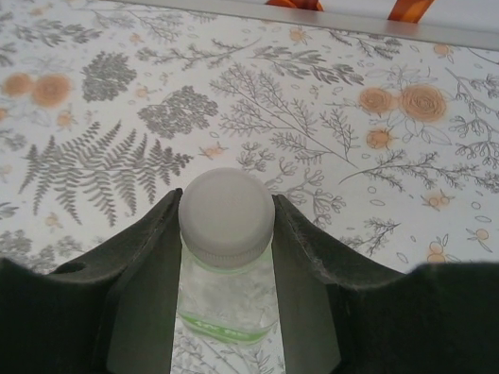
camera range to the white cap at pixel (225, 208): 12 centimeters
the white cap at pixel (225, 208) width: 3 centimeters
